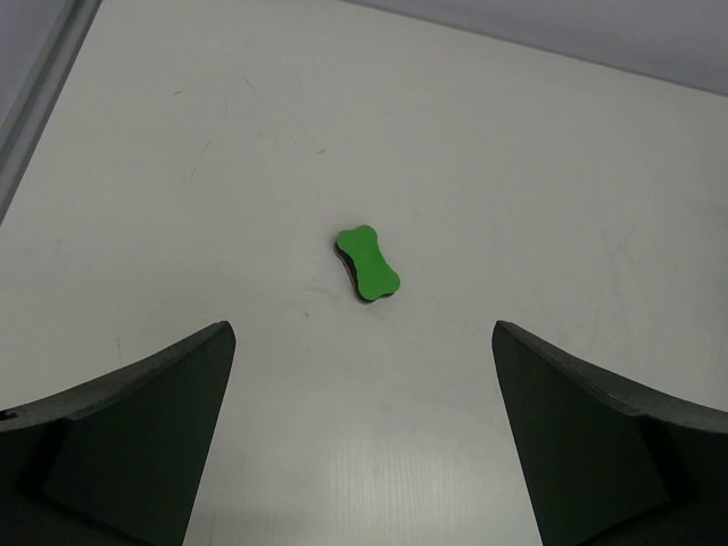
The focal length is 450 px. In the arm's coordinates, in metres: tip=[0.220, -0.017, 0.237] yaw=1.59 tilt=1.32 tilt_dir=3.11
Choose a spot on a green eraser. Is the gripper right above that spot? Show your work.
Green eraser: at (367, 262)
Going straight down, the gripper lands at: (307, 420)
Offset right in the image ≈ 0.047 m
Offset up in the image ≈ 0.140 m
Image right, in the arm's axes = (cos(yaw), sin(yaw)) = (cos(1.59), sin(1.59)) = (-0.019, 1.000)
Image up, in the arm's axes = (-sin(yaw), cos(yaw)) = (-1.000, -0.019)
Move = offset right × image right + offset up × image up = 0.047 × (-0.019, 1.000) + 0.140 × (-1.000, -0.019) = (-0.141, 0.044) m
Target = tip + move = (0.220, -0.017) + (-0.141, 0.044) = (0.079, 0.027) m
Length of the move = √((-0.141)² + 0.044²) = 0.148 m
Lined up (within 0.02 m)? 0.148 ≥ 0.02, so no
